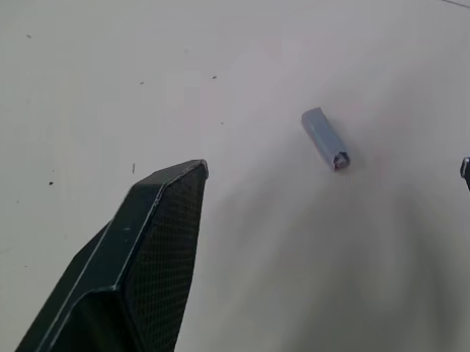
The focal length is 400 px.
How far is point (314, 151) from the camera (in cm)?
17.2
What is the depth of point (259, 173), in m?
0.167
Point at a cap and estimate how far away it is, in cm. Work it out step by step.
Pixel: (324, 138)
Edge pixels: (315, 146), (336, 132)
Apparent size = sqrt((336 - 315)^2 + (146 - 132)^2) = 25 px
Real size ≈ 1.1 cm
Depth = focal length * real size / apparent size = 400 * 1.1 / 25 = 17.6 cm
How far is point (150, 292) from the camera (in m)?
0.065
